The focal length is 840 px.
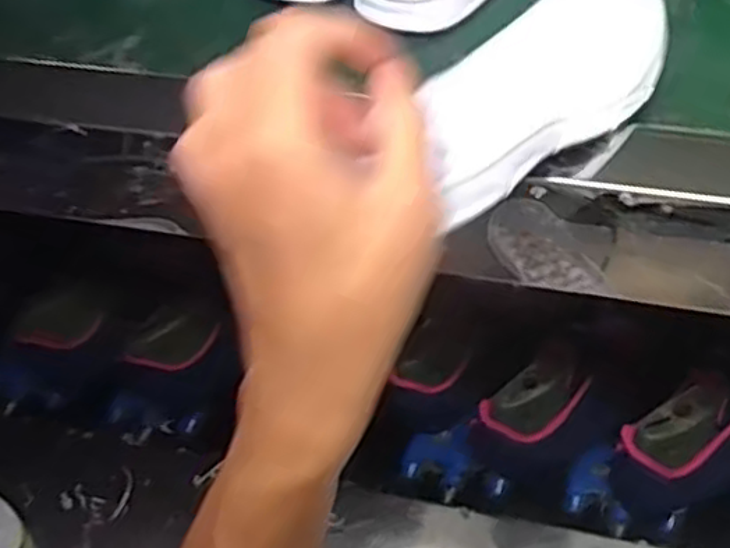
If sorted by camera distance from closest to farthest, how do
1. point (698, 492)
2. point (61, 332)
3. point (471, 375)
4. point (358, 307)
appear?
point (358, 307), point (698, 492), point (471, 375), point (61, 332)

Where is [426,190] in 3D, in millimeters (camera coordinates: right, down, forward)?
(22, -29, 294)

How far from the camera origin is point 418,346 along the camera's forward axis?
2.267 ft

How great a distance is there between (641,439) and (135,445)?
42.6 centimetres

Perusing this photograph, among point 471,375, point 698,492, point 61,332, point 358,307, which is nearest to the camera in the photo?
point 358,307

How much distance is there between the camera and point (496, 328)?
69.1cm

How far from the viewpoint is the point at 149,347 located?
0.775 metres

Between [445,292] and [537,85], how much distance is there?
32.3 centimetres

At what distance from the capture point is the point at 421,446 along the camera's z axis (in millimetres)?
717

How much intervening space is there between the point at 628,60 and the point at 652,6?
4.3cm

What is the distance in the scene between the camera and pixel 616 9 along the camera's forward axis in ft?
1.356

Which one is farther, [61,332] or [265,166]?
[61,332]

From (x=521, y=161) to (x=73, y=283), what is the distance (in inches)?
22.67

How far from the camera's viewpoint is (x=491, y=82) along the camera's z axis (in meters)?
0.388

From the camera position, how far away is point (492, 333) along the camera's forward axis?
69.1cm

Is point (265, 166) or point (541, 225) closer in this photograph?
point (265, 166)

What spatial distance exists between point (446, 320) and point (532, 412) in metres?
0.107

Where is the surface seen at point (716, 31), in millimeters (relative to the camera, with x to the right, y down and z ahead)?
(186, -129, 423)

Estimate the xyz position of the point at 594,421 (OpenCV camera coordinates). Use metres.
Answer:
(0.187, 0.121, 0.665)

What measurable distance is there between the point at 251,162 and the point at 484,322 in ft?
1.408

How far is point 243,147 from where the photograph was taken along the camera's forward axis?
297 millimetres

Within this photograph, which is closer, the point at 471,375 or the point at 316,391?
the point at 316,391

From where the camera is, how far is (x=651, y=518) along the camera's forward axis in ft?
2.076
